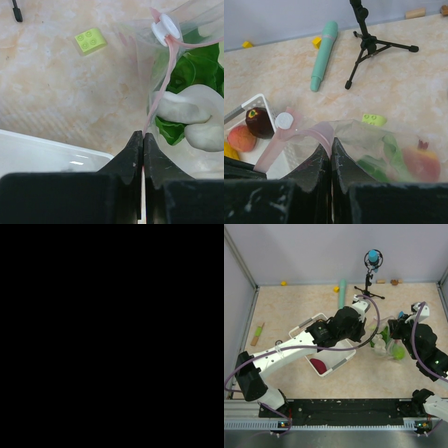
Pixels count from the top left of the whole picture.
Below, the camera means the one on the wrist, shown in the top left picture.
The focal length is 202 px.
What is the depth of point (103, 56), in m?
0.37
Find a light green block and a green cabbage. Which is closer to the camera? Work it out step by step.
Light green block: at (91, 41), depth ≈ 34.9 cm
Green cabbage: at (197, 70), depth ≈ 22.9 cm
Compare the depths: 22.9 < 34.9
Closer to the camera: green cabbage
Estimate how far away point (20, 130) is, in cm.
33.3
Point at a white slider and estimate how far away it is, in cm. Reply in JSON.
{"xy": [165, 27], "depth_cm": 11.5}
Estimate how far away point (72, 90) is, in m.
0.35
